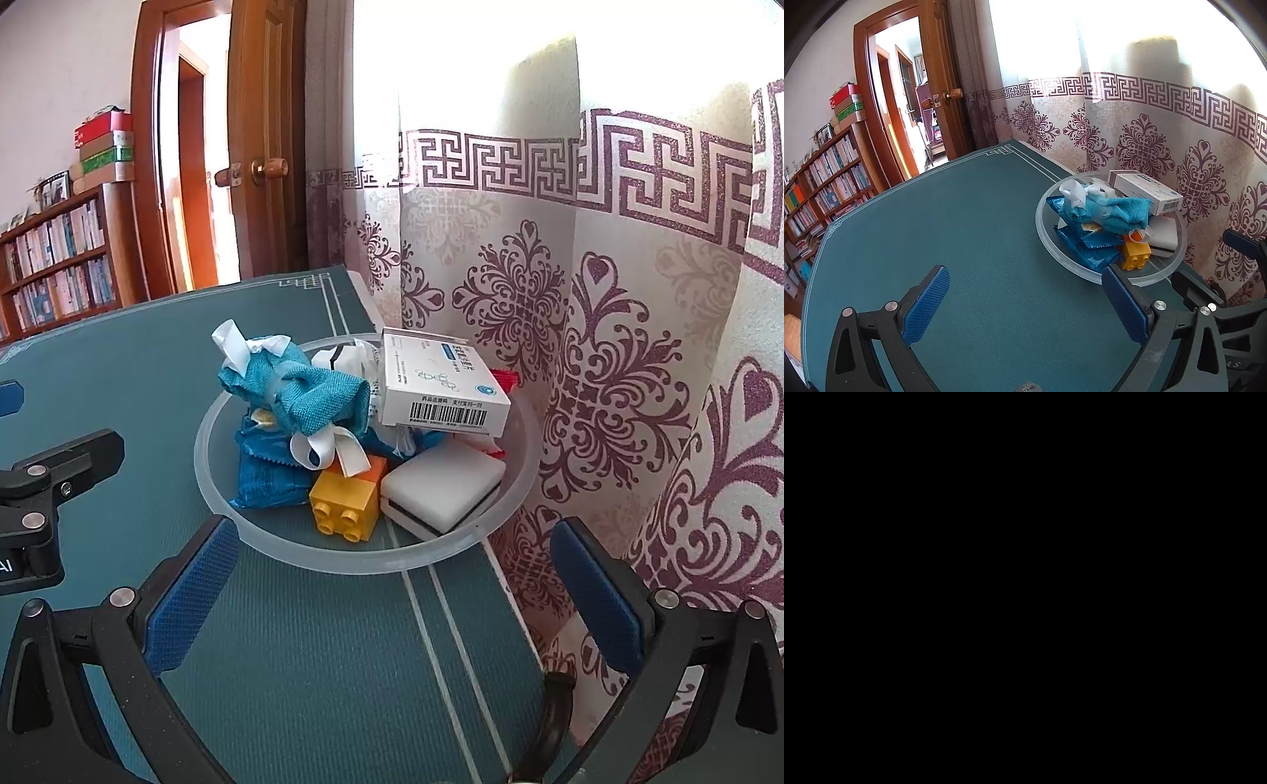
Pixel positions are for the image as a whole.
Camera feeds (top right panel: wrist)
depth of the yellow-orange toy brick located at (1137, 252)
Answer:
Around 0.186 meters
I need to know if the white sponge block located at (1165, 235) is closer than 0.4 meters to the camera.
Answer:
Yes
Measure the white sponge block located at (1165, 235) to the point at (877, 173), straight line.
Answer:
Around 1.634 meters
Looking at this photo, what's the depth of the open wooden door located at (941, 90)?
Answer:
Around 0.574 meters
